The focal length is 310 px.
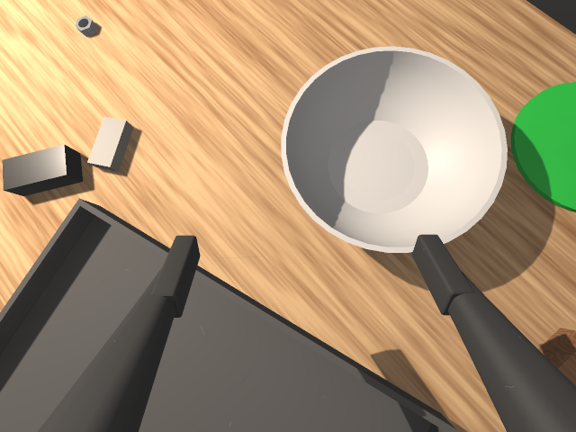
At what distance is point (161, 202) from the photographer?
225 mm

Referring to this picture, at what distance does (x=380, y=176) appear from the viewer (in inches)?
8.38

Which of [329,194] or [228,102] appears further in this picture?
[228,102]

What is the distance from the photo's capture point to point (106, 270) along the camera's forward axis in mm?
215

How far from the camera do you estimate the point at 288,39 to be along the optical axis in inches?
9.65

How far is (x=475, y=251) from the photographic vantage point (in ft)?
0.663

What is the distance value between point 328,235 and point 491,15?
20.9 cm

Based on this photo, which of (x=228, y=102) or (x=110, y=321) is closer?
(x=110, y=321)

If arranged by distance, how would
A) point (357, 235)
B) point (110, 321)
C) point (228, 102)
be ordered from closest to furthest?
1. point (357, 235)
2. point (110, 321)
3. point (228, 102)

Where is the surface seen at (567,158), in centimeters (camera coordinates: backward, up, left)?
(-20.6, 3.8, -18.4)

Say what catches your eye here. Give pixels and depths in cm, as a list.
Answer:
- bowl [393,148]: 21.6 cm
- nut [85,26]: 25.4 cm
- block [111,144]: 22.7 cm

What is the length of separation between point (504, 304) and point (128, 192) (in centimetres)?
26.4

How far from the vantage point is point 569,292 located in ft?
0.633

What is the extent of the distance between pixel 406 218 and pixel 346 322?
0.252 feet

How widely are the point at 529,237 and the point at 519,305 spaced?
44 millimetres

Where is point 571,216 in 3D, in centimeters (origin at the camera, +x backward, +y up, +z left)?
(-20.2, 0.0, -18.3)

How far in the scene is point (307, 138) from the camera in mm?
207

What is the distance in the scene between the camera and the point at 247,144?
230mm
